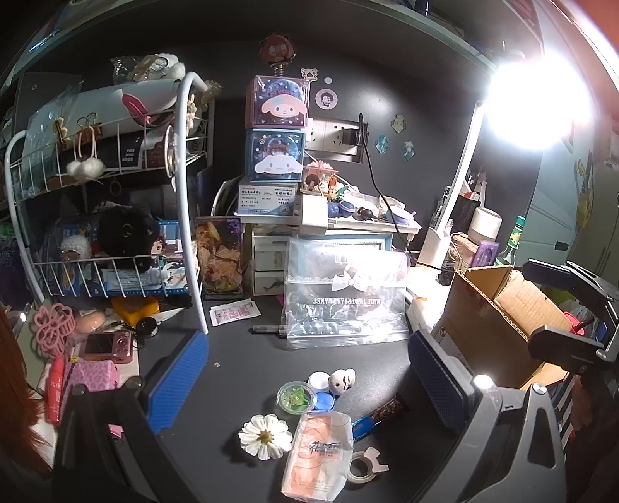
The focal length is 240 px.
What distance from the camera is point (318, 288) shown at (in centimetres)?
37.2

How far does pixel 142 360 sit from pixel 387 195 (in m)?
0.64

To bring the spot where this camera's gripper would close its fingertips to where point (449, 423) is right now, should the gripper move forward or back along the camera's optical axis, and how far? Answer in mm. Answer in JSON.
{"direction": "back", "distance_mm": 69}

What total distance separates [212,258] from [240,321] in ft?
0.39

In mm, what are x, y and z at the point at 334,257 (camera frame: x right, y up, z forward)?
(41, 7, 383)

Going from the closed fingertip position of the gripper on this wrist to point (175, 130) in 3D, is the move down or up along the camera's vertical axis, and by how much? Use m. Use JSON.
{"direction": "up", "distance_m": 0.170}

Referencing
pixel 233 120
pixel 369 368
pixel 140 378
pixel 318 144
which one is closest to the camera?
pixel 140 378

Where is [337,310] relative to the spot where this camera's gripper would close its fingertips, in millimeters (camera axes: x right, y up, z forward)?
(46, -45, 246)

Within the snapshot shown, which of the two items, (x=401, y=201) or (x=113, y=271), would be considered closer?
(x=113, y=271)

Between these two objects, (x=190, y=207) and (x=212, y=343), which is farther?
(x=190, y=207)

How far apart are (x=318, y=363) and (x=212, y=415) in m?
0.17

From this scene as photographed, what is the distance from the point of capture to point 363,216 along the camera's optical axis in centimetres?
40.9

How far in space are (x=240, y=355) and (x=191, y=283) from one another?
127 mm

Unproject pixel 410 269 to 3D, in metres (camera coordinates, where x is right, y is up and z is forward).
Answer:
(0.238, -0.017, 0.520)

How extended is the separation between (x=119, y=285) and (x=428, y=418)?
19.01 inches

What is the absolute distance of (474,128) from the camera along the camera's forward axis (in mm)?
338

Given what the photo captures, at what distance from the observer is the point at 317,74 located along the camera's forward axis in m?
0.39

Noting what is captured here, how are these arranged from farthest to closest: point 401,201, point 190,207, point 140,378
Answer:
point 401,201, point 190,207, point 140,378

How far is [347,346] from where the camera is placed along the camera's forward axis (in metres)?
0.36

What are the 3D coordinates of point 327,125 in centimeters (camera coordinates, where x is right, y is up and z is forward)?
(4.3, 31.2, 47.9)

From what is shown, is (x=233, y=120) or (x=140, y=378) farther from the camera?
(x=233, y=120)

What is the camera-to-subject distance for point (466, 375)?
68 millimetres

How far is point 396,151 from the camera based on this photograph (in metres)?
0.52

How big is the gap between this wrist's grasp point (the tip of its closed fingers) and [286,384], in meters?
0.18

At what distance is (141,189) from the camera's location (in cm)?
37.0

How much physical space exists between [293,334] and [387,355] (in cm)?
15.6

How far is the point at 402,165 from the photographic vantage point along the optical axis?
54.2cm
